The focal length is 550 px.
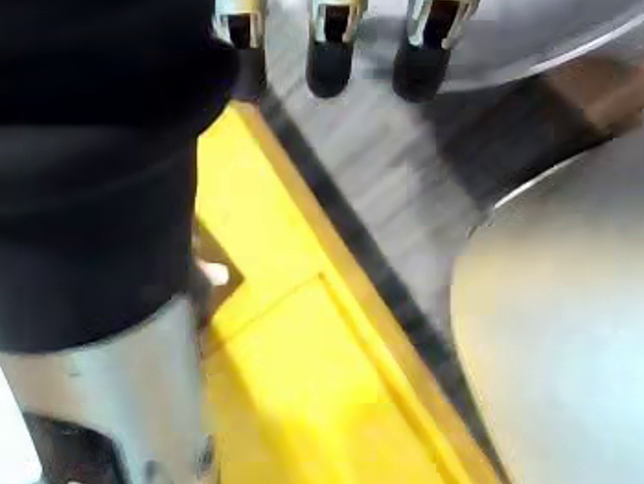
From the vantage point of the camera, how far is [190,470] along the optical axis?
9.2cm

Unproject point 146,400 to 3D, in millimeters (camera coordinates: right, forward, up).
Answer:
(-25, 78, -23)

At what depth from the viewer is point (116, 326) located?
70 mm

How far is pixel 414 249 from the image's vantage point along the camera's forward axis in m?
0.645

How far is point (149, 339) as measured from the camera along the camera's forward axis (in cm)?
7.4

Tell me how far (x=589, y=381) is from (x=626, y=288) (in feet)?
0.057

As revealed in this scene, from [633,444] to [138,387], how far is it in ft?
0.259

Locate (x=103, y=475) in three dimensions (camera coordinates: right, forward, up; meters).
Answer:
(-0.032, 0.081, -0.035)

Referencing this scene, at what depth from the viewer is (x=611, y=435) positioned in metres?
0.101

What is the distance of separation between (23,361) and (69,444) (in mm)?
16

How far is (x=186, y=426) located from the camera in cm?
8.8

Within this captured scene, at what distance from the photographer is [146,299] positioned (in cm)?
7.0

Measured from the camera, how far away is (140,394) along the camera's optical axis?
0.253 feet

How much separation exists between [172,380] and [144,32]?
0.051 m

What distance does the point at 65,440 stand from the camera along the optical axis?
0.252 ft

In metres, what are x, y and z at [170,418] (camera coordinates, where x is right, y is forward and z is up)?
(-0.023, 0.084, -0.027)
